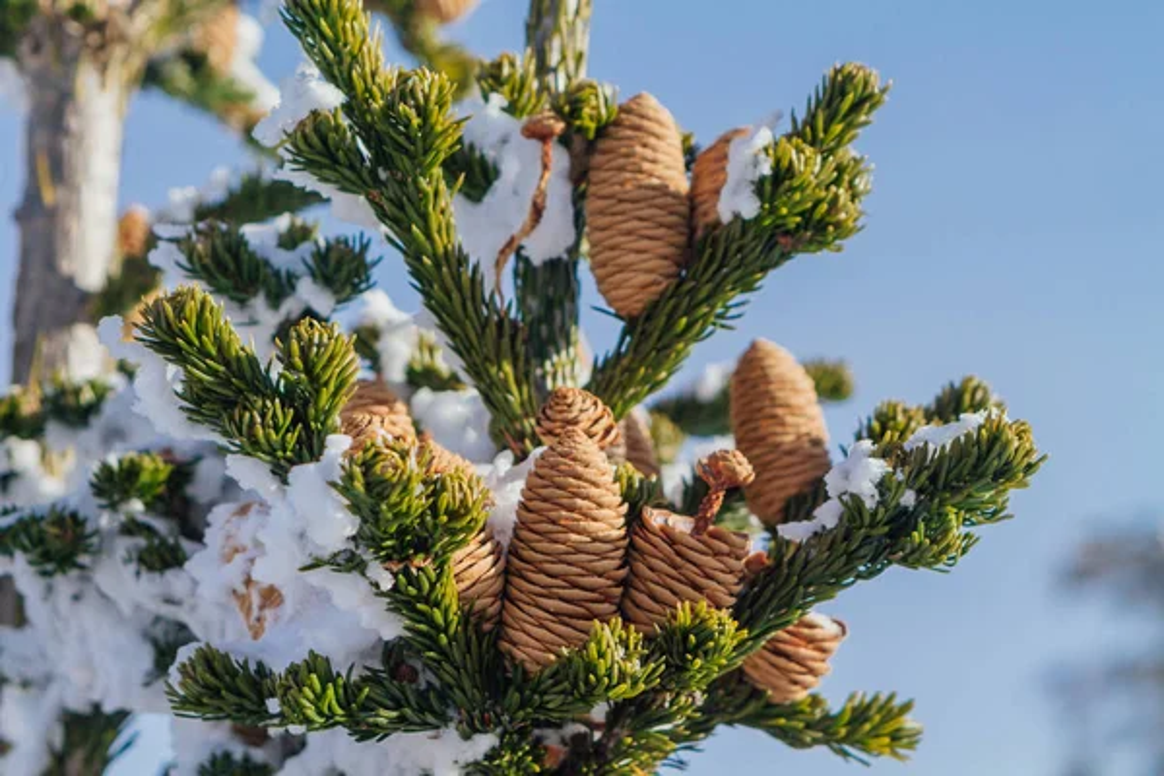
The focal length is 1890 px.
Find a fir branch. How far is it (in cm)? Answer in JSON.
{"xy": [412, 198], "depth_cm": 59.7}
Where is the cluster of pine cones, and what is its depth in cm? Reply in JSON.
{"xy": [645, 555], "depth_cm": 56.4}
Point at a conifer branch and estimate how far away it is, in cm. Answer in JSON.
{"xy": [755, 243], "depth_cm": 61.1}
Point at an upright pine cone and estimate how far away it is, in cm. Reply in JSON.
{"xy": [563, 553], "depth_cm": 55.3}
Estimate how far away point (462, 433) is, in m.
0.698
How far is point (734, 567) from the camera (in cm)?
56.4
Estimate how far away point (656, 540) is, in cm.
56.2
